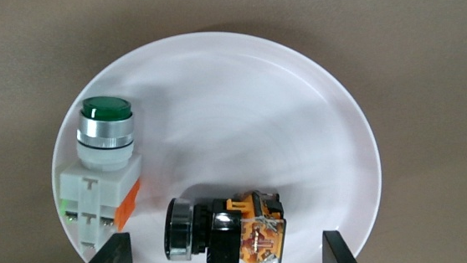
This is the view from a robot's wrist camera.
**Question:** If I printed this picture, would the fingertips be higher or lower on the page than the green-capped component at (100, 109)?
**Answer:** lower

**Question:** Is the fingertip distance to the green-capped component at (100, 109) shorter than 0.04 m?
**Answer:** no

